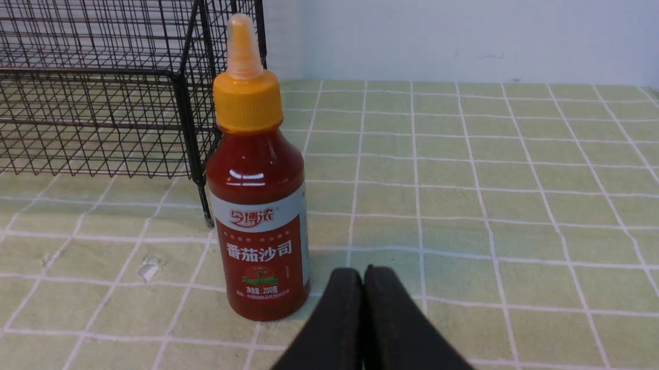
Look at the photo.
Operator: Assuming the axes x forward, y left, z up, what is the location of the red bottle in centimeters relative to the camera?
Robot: 26.5, 4.5, 0.4
